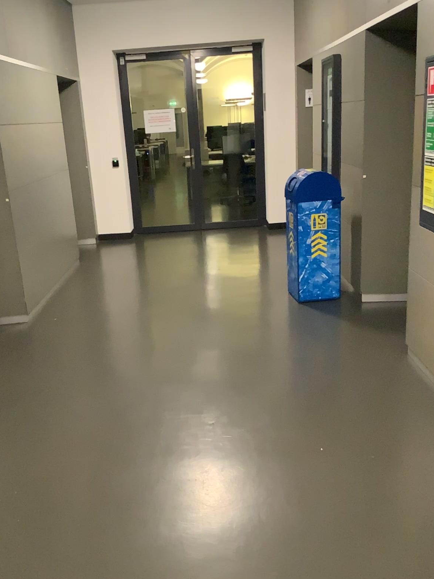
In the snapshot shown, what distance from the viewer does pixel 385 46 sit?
4369 mm

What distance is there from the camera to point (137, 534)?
7.57ft

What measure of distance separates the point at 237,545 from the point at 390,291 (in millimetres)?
3080

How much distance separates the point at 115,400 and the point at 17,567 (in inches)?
52.0

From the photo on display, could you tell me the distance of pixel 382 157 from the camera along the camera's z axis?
4.55 meters

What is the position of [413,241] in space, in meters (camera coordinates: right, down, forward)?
(1.21, -0.30, 3.69)

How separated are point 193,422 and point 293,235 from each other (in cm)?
227

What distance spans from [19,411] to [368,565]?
209 centimetres

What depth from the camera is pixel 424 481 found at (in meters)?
2.53

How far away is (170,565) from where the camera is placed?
2141mm

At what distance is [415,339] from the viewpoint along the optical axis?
3.73 m

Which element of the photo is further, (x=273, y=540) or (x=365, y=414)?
(x=365, y=414)

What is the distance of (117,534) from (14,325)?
288cm

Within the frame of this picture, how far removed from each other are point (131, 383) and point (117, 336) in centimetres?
85

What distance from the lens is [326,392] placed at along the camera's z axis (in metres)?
3.38

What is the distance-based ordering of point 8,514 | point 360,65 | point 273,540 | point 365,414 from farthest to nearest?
point 360,65 > point 365,414 > point 8,514 > point 273,540

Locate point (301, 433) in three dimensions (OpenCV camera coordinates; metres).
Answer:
(0.42, 0.72, 2.96)

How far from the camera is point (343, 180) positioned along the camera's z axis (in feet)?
15.8

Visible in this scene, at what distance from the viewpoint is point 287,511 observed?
239cm

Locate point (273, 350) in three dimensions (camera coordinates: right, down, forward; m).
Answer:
(0.38, 0.41, 4.01)

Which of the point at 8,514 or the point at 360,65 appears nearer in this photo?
the point at 8,514

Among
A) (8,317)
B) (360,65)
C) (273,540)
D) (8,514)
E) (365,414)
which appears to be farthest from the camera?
(8,317)
